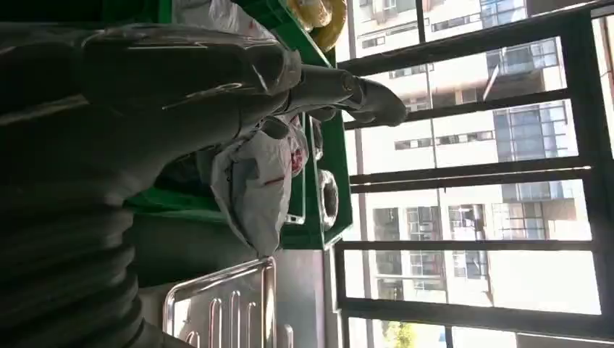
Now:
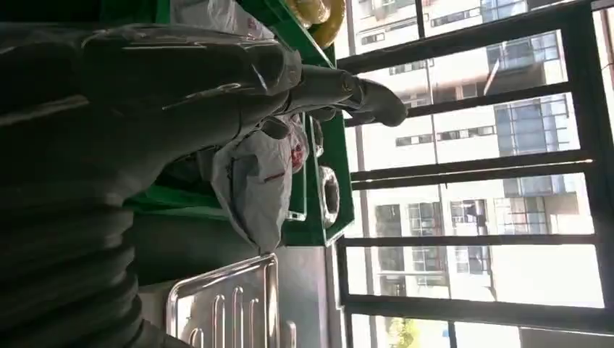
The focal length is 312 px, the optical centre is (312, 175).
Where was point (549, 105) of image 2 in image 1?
[548, 111]
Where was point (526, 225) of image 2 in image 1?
[524, 231]
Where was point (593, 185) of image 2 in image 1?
[591, 192]
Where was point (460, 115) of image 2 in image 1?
[459, 120]
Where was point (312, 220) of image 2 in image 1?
[311, 223]
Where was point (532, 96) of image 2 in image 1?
[531, 101]
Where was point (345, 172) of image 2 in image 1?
[344, 175]
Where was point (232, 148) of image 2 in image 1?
[231, 152]
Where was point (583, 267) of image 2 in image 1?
[580, 273]
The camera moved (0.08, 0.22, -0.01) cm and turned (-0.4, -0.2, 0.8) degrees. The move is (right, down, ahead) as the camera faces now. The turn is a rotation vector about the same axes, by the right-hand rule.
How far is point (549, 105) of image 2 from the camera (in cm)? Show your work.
Match in image 1: (548, 111)
Lens distortion: small
Corrected for the turn = (548, 111) rotated by (0.4, 0.2, -0.8) degrees = (549, 105)
Disparity in x = 549 - 549 = 0 px, too small to triangulate
Depth by eye ~ 206.0 cm
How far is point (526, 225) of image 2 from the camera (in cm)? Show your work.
Match in image 1: (524, 231)
Lens distortion: small
Corrected for the turn = (524, 231) rotated by (0.4, 0.2, -0.8) degrees = (526, 226)
Disparity in y = 226 - 225 = 1 px, too small to triangulate
Depth by eye ~ 199.9 cm
